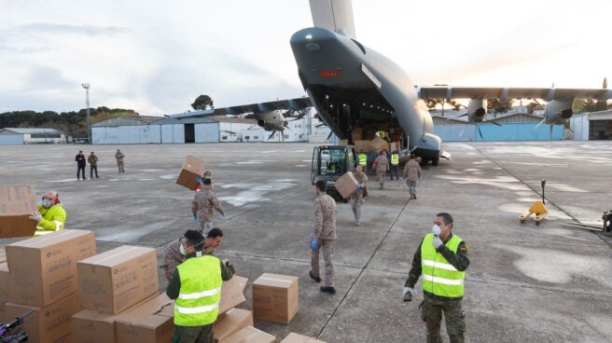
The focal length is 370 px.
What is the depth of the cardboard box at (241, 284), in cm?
446.1
